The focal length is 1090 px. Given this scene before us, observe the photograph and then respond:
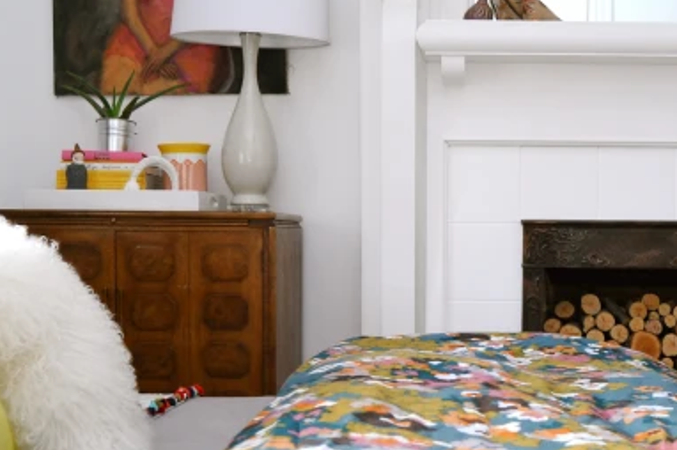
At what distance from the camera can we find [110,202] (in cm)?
319

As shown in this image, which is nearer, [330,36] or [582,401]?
[582,401]

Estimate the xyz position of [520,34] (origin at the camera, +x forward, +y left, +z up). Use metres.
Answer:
(3.16, -0.53, 0.55)

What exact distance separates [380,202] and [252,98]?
0.49 m

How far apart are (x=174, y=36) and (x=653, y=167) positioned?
1.50 meters

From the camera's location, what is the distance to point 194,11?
10.4 feet

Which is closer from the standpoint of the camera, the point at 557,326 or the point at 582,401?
the point at 582,401

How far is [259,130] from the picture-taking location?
3.28 metres

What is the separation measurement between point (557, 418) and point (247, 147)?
2165 millimetres

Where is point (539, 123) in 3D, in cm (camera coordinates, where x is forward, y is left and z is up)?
(331, -62, 31)

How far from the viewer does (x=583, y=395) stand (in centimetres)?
138

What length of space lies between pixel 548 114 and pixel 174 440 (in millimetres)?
2116

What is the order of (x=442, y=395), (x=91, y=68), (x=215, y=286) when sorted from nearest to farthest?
(x=442, y=395) → (x=215, y=286) → (x=91, y=68)

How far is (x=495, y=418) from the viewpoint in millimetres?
1221

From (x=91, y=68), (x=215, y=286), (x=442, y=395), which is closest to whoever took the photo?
(x=442, y=395)

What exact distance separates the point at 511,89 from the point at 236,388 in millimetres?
1224

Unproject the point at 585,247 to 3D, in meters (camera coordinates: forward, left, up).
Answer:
(3.27, -0.76, -0.07)

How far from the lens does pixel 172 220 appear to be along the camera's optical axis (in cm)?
307

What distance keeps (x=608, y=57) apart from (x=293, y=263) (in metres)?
1.13

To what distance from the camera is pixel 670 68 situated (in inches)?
129

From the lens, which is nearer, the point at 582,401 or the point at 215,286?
the point at 582,401

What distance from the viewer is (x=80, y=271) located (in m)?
3.11

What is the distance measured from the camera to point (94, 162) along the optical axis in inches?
131
